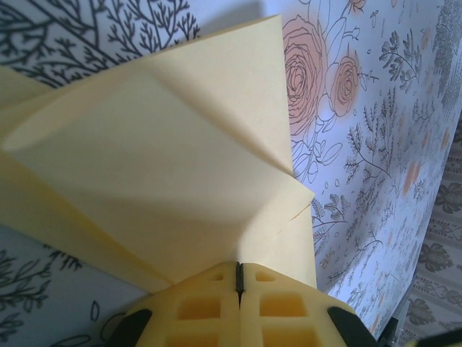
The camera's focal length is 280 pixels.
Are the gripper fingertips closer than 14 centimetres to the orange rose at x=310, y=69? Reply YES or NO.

YES.

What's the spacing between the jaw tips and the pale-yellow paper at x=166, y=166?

Distance is 5.0 centimetres.

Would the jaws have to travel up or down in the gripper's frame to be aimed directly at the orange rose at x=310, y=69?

Shift up.

